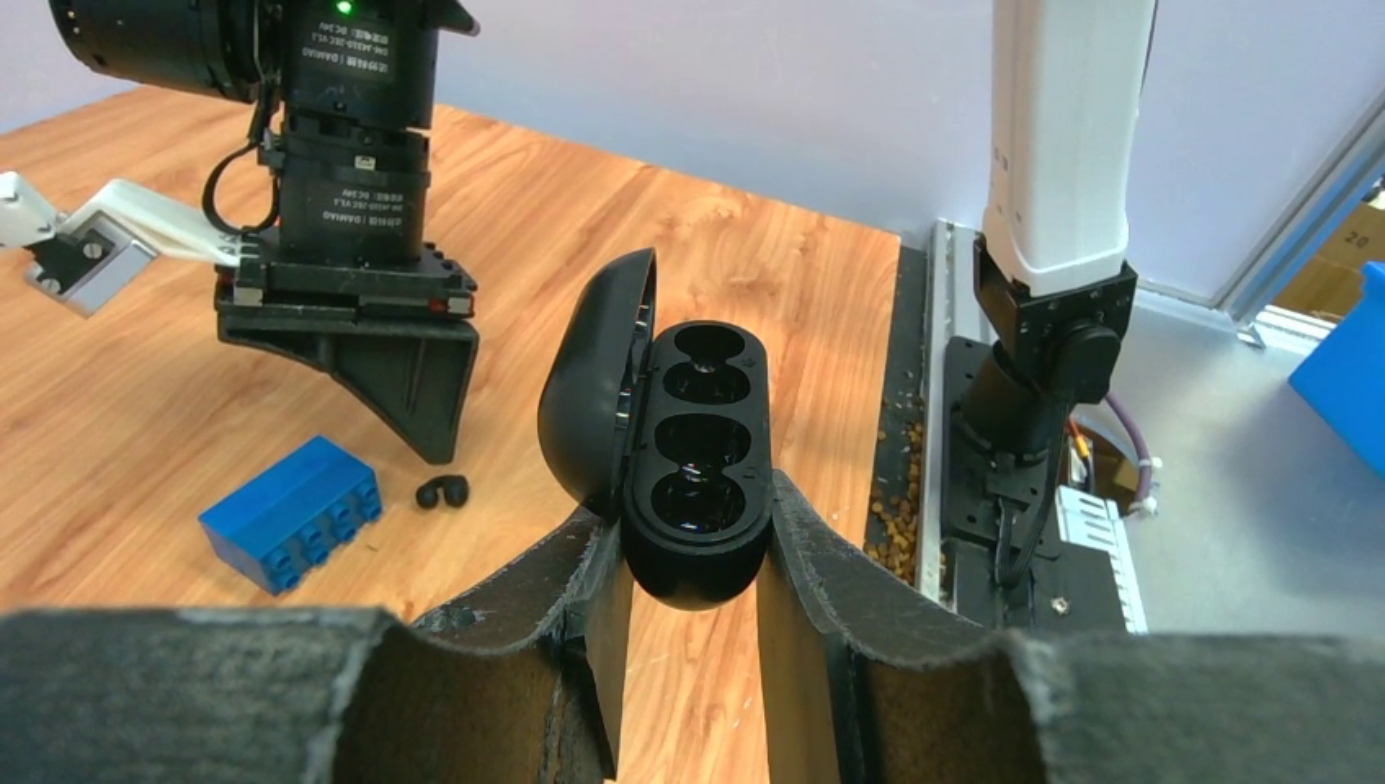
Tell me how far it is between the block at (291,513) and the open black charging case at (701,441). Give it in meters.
About 0.276 meters
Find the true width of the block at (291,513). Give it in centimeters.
About 5.0 centimeters
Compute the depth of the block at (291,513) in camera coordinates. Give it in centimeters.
About 31.8 centimeters
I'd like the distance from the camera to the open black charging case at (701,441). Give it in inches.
About 4.7 inches
